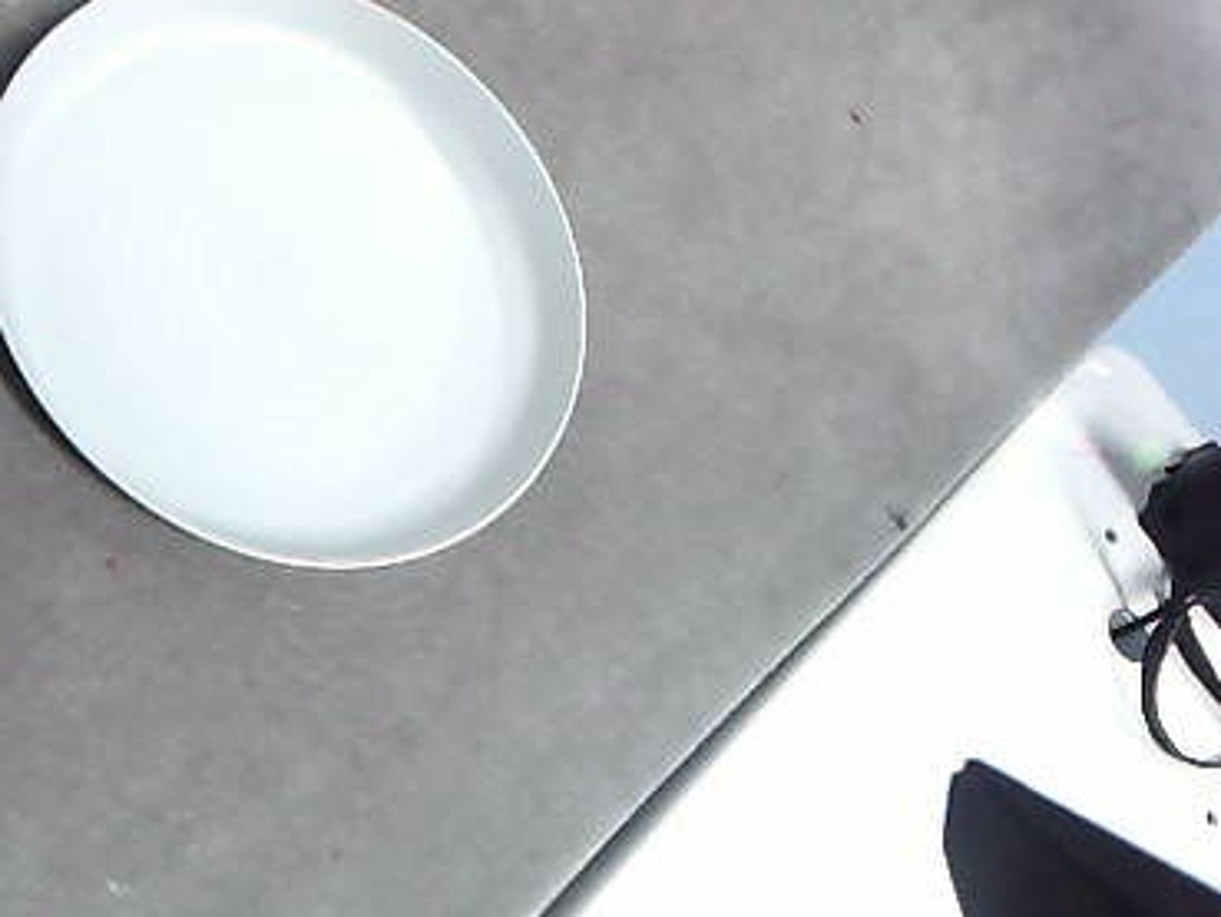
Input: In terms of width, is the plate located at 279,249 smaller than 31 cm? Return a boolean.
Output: true
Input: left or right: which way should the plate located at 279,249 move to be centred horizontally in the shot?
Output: right
